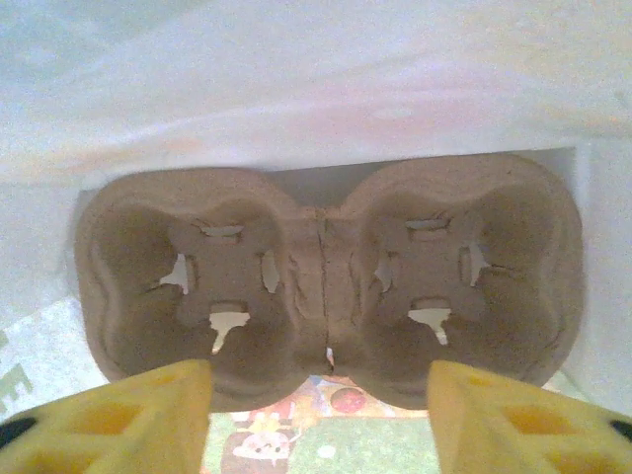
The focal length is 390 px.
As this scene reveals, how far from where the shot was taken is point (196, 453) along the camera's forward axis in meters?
0.084

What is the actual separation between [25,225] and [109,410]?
199mm

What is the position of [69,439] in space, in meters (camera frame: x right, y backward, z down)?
(-0.039, -0.059, 0.032)

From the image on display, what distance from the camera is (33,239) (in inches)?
8.67

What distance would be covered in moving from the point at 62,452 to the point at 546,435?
0.247ft

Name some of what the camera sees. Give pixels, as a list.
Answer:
- rough brown pulp tray (326,277)

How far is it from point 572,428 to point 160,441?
0.070 metres

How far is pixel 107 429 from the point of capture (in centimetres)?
7.3

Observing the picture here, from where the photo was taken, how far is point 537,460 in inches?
2.14

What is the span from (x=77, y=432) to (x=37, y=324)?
8.27 inches

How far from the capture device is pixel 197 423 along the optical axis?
0.278ft

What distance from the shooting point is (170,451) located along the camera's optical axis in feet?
0.230

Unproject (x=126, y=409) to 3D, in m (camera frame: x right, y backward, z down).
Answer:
(-0.036, -0.071, 0.033)

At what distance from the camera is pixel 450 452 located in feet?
0.262

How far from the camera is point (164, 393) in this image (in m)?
0.073

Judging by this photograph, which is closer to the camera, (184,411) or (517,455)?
(517,455)
